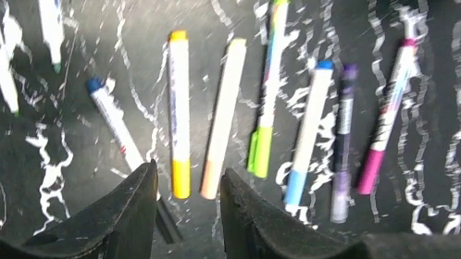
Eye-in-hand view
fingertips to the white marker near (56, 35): 14 centimetres
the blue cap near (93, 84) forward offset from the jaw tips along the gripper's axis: 9 centimetres
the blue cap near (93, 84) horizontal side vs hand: left
